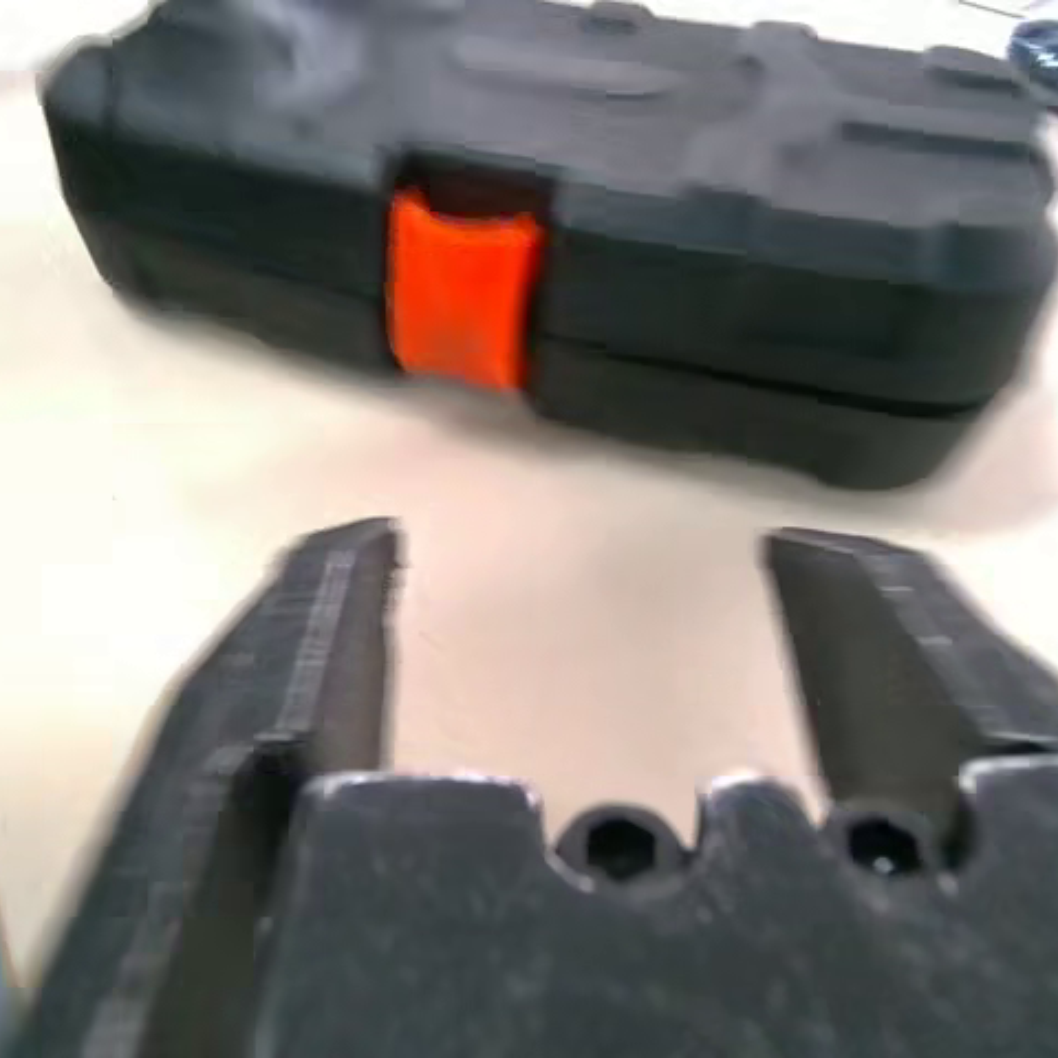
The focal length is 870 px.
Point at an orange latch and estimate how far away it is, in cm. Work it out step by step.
Position in the image: (463, 289)
Opposite edges: (445, 376), (467, 219)
Span in the image = √((467 - 445)² + (376 - 219)²) = 159 px
Real span ≈ 3.5 cm
Depth = focal length · real span / span in the image = 870 · 3.5 / 159 = 19.2 cm
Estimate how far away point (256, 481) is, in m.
0.184
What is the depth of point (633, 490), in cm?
18.9
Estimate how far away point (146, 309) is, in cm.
22.8
